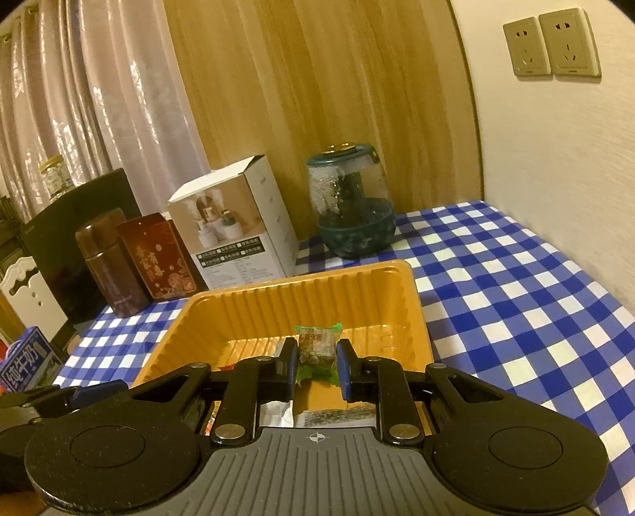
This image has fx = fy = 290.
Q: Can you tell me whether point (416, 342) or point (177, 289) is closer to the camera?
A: Of point (416, 342) and point (177, 289), the one in front from the camera's view is point (416, 342).
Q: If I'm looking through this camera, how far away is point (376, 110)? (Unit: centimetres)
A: The distance between the camera and point (376, 110) comes out to 45.4 cm.
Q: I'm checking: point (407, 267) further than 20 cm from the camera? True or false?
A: true
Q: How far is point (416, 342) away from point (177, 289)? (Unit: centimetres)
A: Point (177, 289) lies at a distance from point (416, 342) of about 43.6 cm.
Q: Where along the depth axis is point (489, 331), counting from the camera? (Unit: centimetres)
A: The distance between the camera and point (489, 331) comes out to 26.9 cm.
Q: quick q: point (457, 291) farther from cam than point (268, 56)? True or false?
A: false
